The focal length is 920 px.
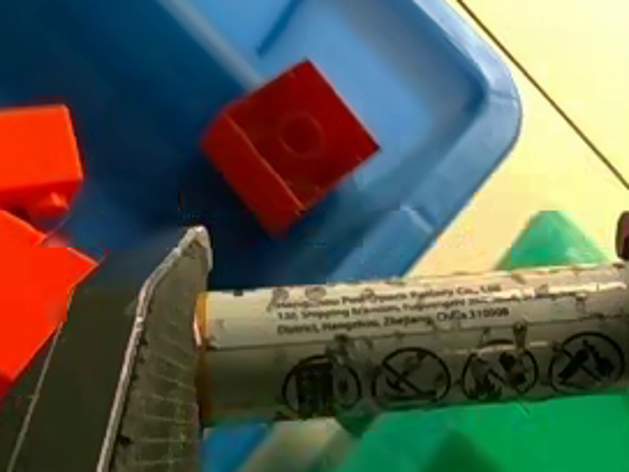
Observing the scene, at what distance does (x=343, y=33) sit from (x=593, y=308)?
0.13 m

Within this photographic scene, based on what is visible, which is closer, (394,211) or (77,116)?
(394,211)

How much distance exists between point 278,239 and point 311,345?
124 mm

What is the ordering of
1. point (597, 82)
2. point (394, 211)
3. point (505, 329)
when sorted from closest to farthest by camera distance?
point (505, 329), point (394, 211), point (597, 82)

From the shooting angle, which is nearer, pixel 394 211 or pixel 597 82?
pixel 394 211

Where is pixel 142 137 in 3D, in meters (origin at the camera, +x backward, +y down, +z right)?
(-0.217, -0.024, -0.041)

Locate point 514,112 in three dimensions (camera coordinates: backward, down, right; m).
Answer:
(-0.190, -0.026, 0.042)

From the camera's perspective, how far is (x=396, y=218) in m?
0.17

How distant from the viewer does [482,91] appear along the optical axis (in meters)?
0.19

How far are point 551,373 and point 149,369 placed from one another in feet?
0.15

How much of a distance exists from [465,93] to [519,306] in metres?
0.11

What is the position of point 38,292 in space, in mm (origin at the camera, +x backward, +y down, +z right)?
(-177, 11, -53)

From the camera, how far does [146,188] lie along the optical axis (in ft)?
0.70

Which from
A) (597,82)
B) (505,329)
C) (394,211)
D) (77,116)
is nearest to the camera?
(505,329)

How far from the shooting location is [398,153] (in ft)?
0.70

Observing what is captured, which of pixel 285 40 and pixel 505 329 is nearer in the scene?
pixel 505 329

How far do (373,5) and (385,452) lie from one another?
104 mm

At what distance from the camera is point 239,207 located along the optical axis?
0.22 metres

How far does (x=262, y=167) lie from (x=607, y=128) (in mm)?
146

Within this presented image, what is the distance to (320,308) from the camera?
0.10m

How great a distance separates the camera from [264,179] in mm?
207

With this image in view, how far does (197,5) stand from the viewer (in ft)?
0.76

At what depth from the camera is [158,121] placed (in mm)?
221
